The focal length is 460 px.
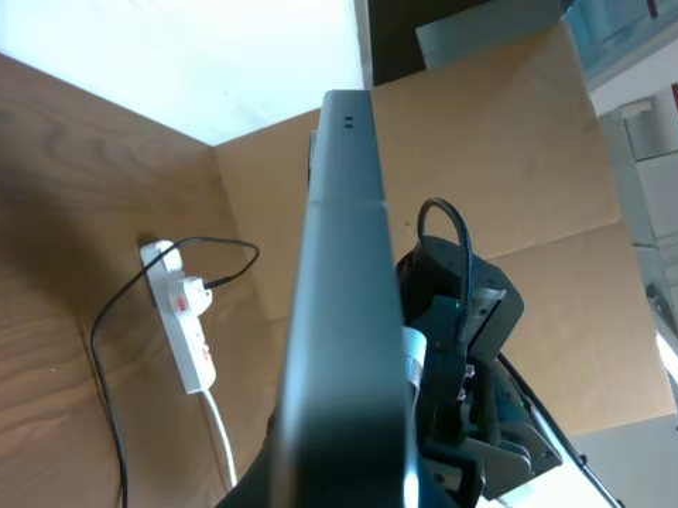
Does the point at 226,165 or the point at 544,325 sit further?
the point at 226,165

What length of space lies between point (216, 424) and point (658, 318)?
3.597 metres

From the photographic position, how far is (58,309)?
42.5cm

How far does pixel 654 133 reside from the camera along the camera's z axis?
133.97 inches

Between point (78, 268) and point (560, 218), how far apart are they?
0.879 metres

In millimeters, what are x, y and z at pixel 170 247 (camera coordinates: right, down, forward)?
(-228, -9, 616)

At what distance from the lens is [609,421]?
968mm

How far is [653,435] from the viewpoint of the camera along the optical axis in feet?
11.513

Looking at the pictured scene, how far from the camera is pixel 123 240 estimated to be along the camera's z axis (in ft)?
1.862

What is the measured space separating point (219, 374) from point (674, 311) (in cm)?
353.1

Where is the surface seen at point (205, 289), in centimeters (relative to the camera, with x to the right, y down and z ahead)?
(-18.2, 4.9, 62.2)

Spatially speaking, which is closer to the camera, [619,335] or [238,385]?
[238,385]

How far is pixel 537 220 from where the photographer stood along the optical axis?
3.146 ft

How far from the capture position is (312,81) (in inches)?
32.43

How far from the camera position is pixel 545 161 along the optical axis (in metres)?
0.946

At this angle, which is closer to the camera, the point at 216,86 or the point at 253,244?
the point at 216,86

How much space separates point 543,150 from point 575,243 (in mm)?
205
